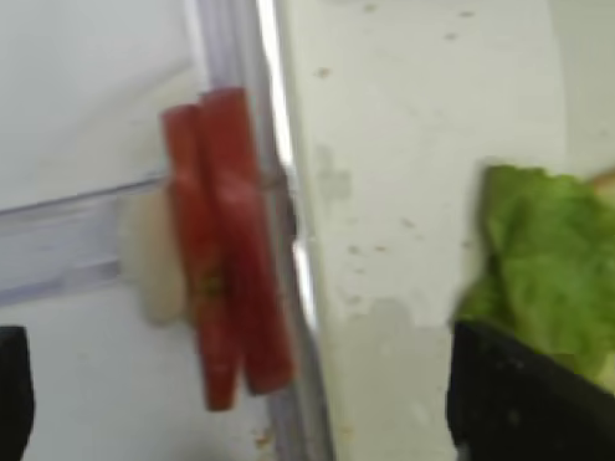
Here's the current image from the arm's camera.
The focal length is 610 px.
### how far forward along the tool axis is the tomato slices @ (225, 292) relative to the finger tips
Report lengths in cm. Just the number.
4.8

